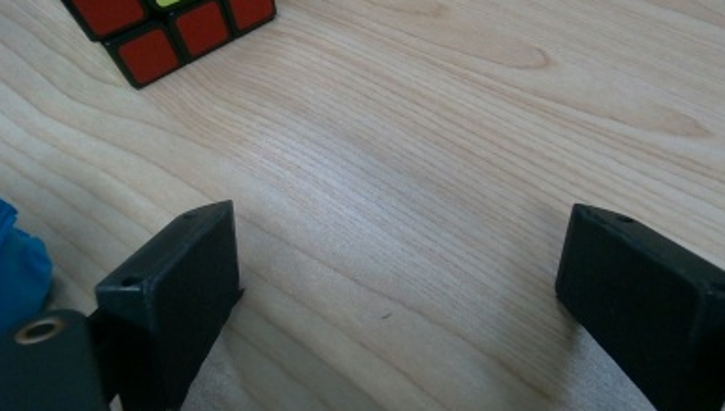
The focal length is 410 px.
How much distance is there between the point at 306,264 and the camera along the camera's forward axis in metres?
0.10

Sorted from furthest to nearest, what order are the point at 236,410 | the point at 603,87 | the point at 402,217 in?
1. the point at 603,87
2. the point at 402,217
3. the point at 236,410

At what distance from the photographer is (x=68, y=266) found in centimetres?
10.3

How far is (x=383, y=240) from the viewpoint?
4.23 inches

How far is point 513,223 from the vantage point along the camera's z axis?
0.11 m

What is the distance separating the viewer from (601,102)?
0.13m

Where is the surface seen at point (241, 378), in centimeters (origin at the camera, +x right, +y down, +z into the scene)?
(-2.7, 3.9, 9.1)

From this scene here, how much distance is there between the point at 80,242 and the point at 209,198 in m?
0.04

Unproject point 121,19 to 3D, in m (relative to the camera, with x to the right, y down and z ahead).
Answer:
(-0.067, -0.052, 0.112)

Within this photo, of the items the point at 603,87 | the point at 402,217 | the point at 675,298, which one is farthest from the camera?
the point at 603,87

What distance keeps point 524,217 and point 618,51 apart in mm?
76

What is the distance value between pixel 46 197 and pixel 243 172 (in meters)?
0.06

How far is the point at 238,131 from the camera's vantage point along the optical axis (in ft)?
0.41

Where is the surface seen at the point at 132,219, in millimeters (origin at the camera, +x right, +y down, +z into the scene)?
(-62, 4, 110)

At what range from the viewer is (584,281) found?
0.275ft

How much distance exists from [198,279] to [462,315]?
0.06 meters

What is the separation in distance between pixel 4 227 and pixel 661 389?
0.387 ft

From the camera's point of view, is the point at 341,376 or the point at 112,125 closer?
the point at 341,376

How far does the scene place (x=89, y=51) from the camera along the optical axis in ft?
0.46

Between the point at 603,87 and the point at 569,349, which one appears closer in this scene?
the point at 569,349

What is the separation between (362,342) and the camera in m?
0.10

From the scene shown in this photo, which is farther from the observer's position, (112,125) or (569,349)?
(112,125)

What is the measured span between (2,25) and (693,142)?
0.23 metres
